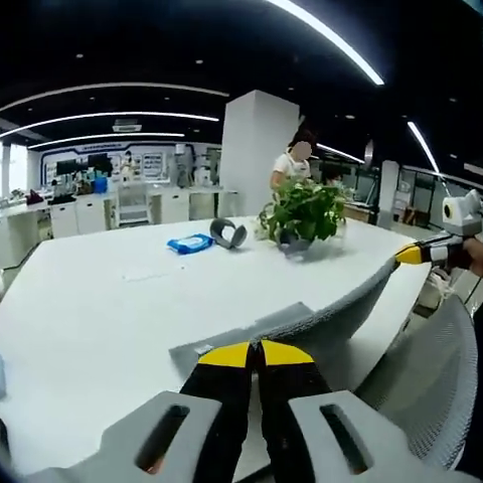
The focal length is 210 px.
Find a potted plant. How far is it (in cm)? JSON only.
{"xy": [303, 213], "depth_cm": 85.3}
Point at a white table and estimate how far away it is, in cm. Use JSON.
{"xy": [100, 312], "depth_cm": 37.9}
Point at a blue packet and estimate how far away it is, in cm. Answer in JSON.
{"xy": [190, 243], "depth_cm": 82.2}
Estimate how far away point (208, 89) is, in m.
3.131
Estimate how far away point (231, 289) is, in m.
0.579
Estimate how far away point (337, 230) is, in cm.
93.5
